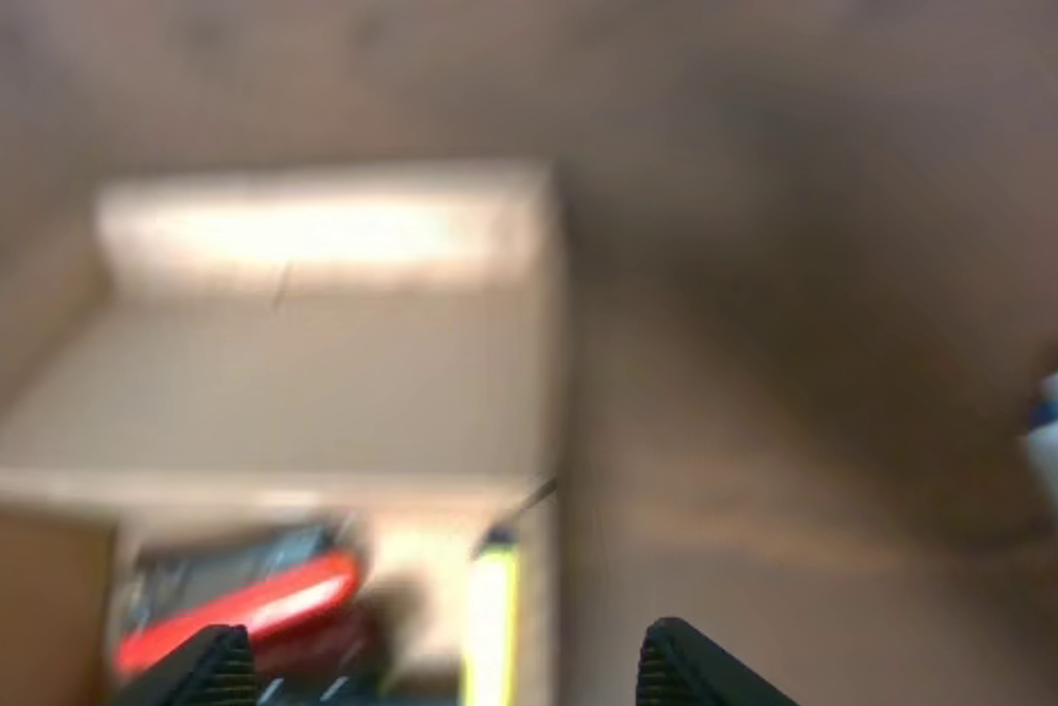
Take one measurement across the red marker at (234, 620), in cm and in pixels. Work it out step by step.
Actual size ~ 10.8 cm
Edge pixels: (116, 667), (359, 571)
Size in pixels = sqrt((359 - 116)**2 + (667 - 571)**2) = 261 px
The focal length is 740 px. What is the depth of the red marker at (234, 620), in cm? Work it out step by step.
Distance from the camera = focal length * actual size / size in pixels = 740 * 10.8 / 261 = 30.6 cm
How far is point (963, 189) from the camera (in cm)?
32.7
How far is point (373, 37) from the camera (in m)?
0.375
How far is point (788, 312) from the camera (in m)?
0.322
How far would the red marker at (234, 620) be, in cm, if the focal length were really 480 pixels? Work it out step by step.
Distance from the camera = focal length * actual size / size in pixels = 480 * 10.8 / 261 = 19.9 cm
